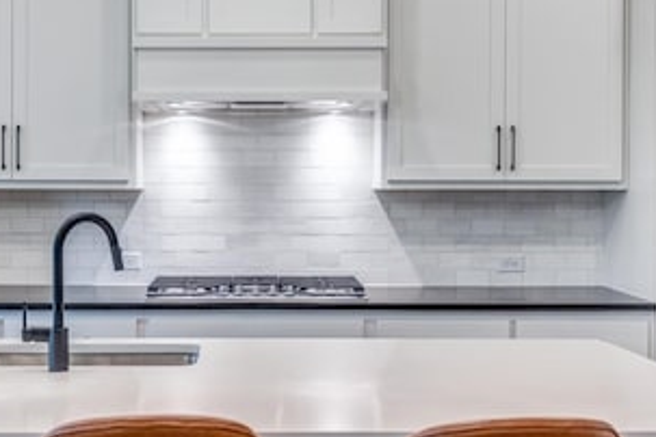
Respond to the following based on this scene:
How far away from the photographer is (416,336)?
376 cm

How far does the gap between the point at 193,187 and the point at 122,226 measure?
1.19 feet

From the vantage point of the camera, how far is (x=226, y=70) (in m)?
3.86

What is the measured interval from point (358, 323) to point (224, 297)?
52cm

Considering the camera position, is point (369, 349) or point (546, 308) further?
point (546, 308)

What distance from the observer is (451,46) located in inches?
159

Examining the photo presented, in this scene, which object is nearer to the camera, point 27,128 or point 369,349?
point 369,349

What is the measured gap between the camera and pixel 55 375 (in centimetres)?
216

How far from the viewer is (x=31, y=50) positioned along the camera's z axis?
3908 millimetres

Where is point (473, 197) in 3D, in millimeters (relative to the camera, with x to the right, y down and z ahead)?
(641, -93, 4379)

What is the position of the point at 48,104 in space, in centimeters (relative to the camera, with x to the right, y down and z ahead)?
(-116, -47, 392)

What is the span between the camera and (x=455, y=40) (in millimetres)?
4028

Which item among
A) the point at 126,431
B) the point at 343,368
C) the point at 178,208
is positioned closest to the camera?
the point at 126,431

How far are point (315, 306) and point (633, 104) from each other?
5.11 feet

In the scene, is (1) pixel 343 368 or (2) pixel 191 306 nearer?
(1) pixel 343 368

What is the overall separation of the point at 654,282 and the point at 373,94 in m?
1.30

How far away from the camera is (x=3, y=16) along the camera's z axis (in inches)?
153

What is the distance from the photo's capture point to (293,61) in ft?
12.7

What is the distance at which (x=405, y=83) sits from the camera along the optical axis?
4.02 meters

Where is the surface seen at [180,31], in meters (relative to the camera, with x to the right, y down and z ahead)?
(-0.59, -0.75, 3.83)

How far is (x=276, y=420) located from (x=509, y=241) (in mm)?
2810

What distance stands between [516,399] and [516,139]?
220 cm

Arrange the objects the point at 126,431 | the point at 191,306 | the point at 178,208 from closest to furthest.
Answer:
the point at 126,431
the point at 191,306
the point at 178,208
